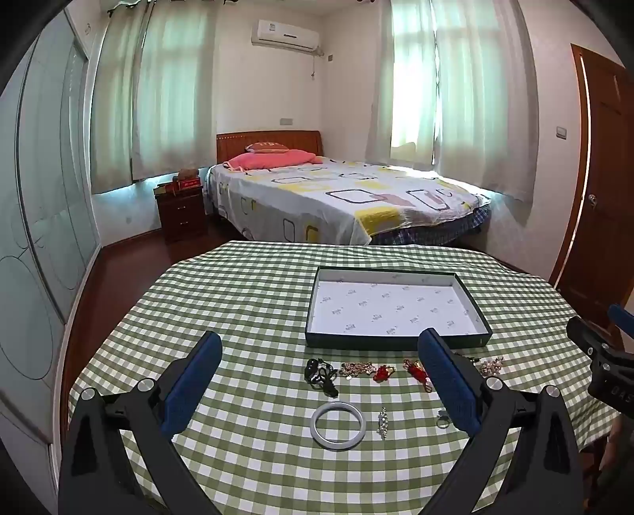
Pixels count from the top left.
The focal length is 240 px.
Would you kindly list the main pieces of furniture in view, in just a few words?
Bed, nightstand, cloth-covered table, wardrobe
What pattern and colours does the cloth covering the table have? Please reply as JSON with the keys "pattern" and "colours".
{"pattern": "checked", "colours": ["green", "white"]}
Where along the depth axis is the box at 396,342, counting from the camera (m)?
0.35m
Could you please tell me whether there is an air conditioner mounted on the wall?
Yes, there is.
